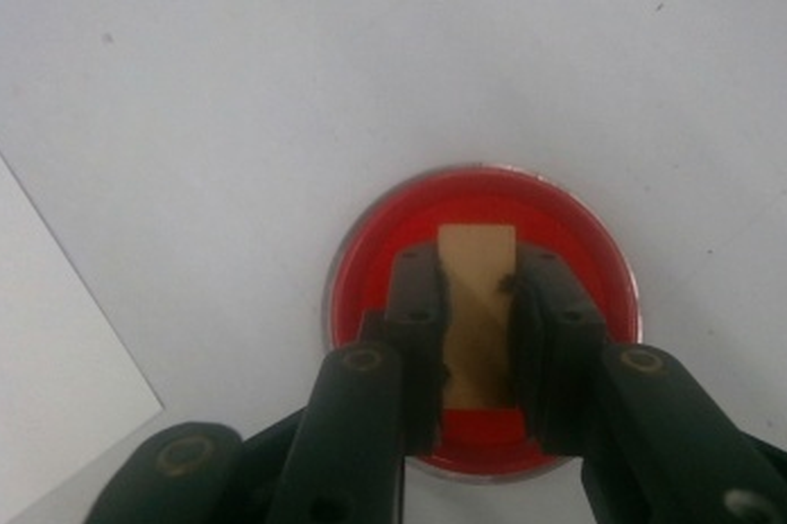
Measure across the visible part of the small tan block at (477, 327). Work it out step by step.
Actual size ≈ 3.7 cm
Endpoints: (477, 224), (477, 409)
Size in pixels = 409 − 224 = 185 px
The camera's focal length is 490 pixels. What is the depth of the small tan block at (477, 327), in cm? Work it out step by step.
Depth = focal length × actual size ÷ size in pixels = 490 × 3.7 ÷ 185 = 9.8 cm
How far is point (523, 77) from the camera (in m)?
0.149
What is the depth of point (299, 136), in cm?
14.4
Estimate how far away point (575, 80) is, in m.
0.149
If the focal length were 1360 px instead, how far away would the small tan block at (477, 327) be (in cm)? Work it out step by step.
Depth = focal length × actual size ÷ size in pixels = 1360 × 3.7 ÷ 185 = 27.2 cm
